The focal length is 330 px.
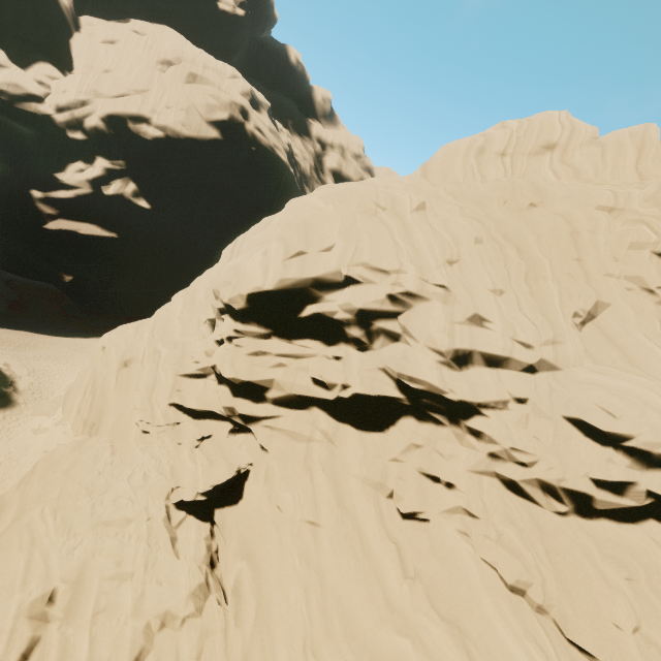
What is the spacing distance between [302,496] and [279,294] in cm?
913

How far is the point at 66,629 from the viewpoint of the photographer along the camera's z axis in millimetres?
10086

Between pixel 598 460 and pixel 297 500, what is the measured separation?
11748mm

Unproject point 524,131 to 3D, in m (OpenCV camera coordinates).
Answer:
(13.49, -13.85, 23.02)

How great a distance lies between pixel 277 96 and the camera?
7038cm

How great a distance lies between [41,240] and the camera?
4131 cm

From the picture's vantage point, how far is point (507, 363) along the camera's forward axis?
1398cm

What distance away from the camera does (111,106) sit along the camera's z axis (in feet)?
134

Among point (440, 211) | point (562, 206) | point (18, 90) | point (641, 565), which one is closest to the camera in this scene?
point (641, 565)

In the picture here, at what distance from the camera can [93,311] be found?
161ft

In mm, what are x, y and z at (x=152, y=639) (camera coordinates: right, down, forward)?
(-5824, 10113, 10805)

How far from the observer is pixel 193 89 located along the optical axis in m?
45.7

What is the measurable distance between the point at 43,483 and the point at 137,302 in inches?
1615

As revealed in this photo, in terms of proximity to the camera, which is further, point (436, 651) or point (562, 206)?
point (562, 206)

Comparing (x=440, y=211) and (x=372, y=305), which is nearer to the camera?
(x=372, y=305)

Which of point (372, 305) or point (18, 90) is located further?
point (18, 90)

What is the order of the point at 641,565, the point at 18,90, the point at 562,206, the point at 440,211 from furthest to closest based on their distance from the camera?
the point at 18,90 > the point at 562,206 > the point at 440,211 > the point at 641,565

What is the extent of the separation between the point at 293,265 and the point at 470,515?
1295 cm

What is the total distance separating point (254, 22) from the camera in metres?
66.9

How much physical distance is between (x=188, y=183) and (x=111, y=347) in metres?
34.0

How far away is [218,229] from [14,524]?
48.1 m

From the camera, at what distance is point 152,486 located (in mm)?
15328

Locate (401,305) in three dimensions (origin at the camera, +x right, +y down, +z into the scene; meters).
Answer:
(3.03, -1.08, 14.16)
